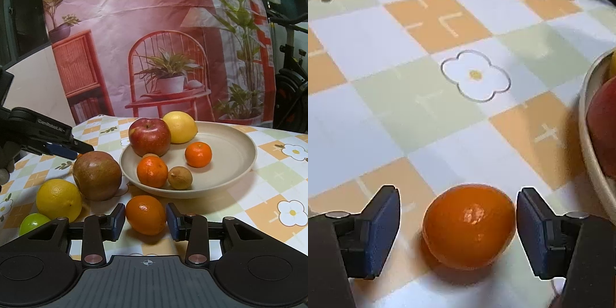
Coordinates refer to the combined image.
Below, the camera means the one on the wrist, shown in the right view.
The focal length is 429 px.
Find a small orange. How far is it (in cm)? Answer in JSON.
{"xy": [469, 225], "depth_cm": 15.7}
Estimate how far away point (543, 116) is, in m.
0.249
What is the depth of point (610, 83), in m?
0.205
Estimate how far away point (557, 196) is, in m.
0.213
